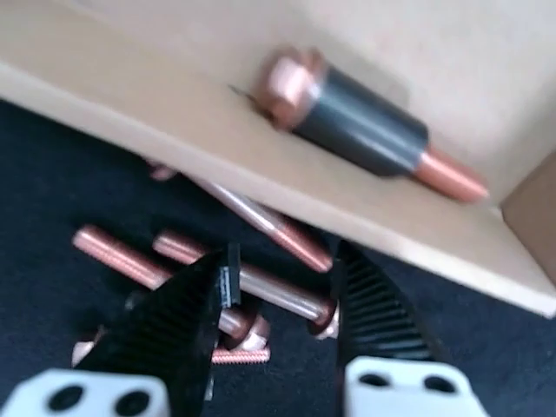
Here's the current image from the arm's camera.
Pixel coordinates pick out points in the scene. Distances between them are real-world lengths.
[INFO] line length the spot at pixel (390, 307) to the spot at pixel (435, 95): 5.7 centimetres.
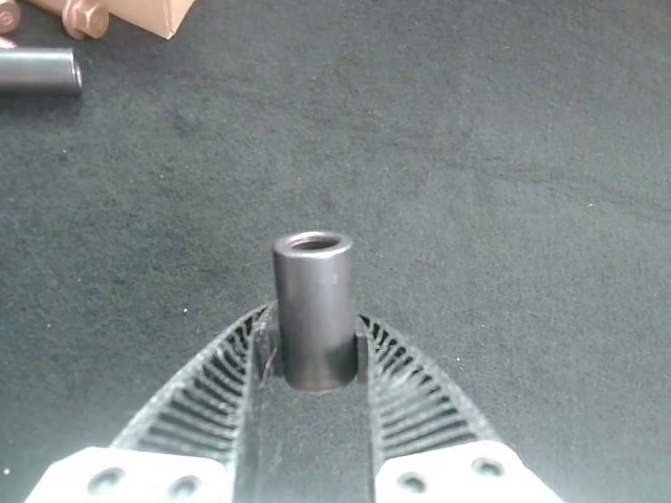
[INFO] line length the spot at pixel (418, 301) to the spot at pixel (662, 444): 14.0 centimetres.
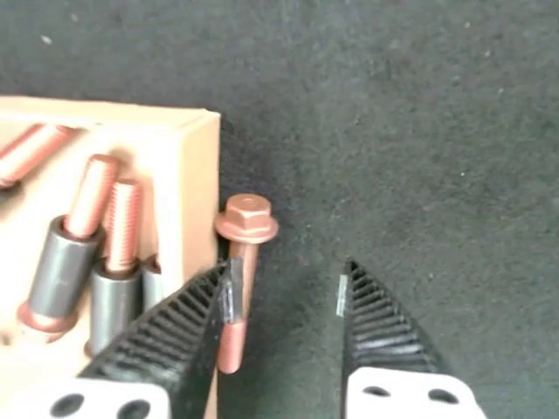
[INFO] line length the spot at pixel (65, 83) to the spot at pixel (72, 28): 1.8 centimetres.
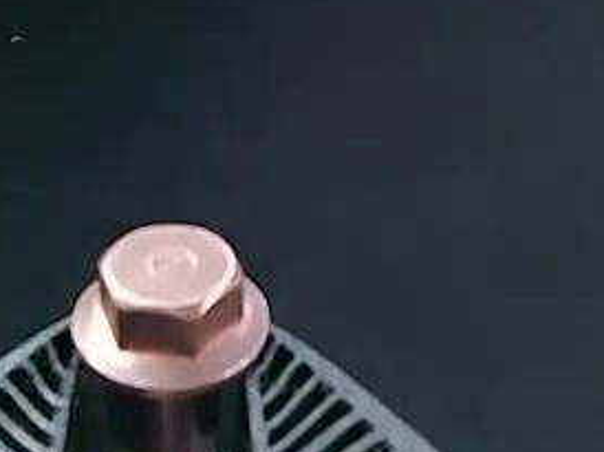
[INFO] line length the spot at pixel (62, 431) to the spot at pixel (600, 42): 43.0 centimetres.
